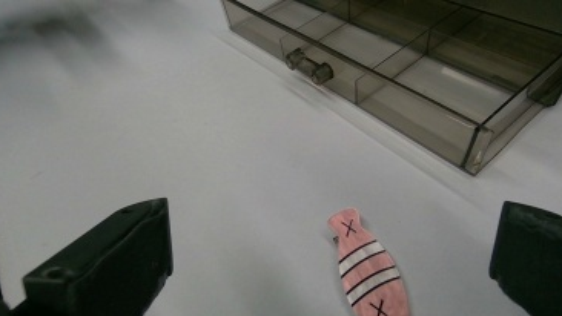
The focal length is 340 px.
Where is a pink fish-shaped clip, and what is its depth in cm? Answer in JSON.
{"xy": [372, 281], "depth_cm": 13.6}
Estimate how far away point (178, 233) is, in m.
0.17
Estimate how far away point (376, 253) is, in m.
0.14
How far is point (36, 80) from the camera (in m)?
0.28
